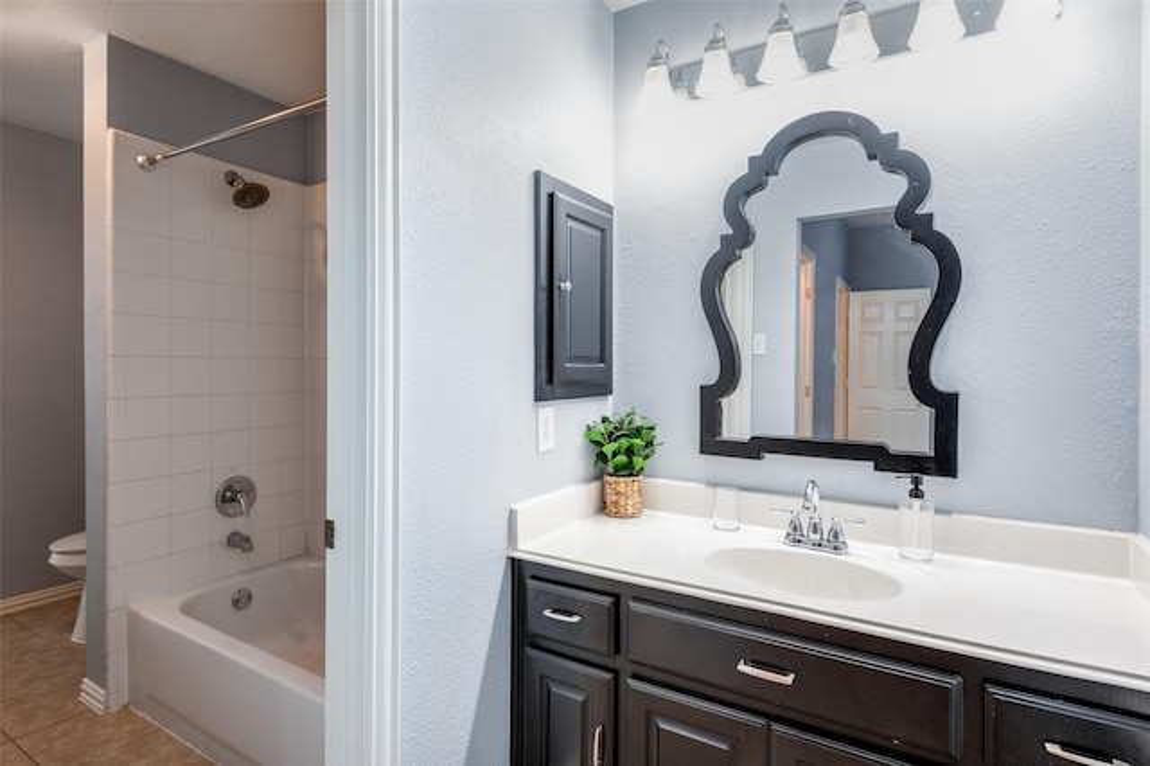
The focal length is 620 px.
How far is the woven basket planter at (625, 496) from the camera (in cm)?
186.2
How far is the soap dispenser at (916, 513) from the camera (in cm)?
149.9
